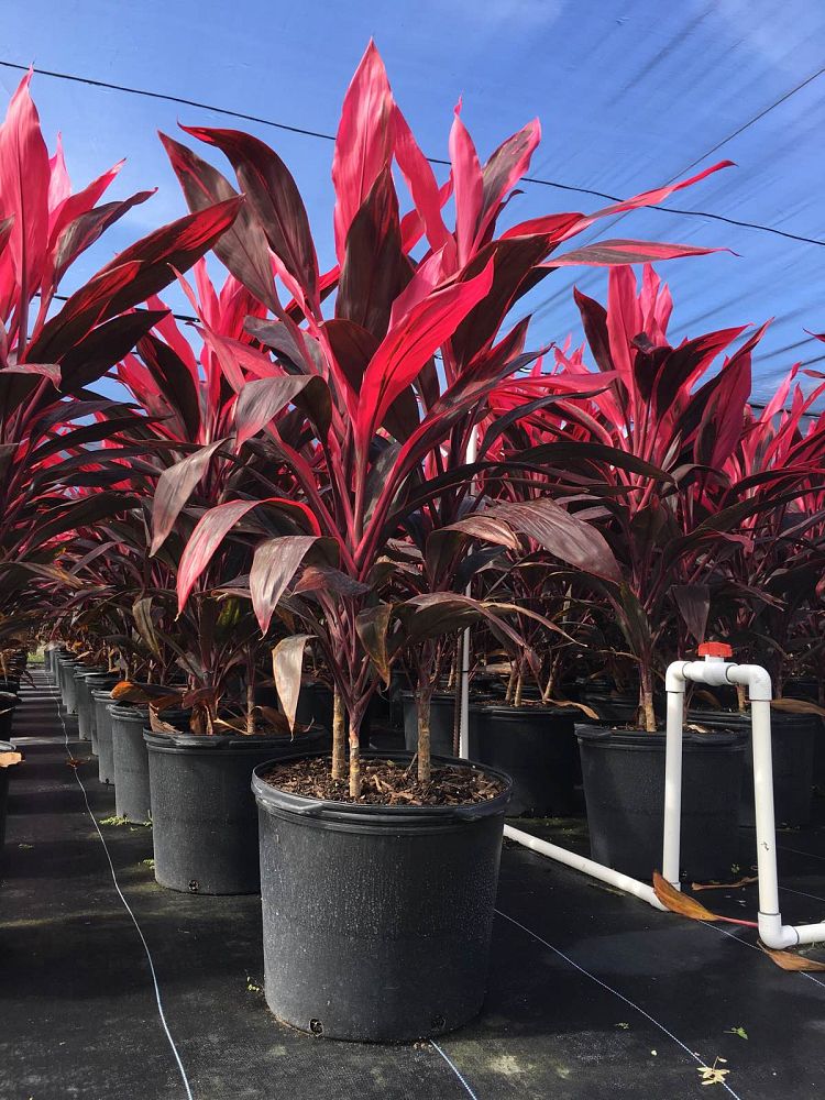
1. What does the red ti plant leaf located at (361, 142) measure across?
Roughly 0.07 meters.
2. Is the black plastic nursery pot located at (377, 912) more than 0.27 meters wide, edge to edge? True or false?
True.
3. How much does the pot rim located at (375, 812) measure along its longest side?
Roughly 0.32 meters.
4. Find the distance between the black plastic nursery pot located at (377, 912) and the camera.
Roughly 1.50 meters.
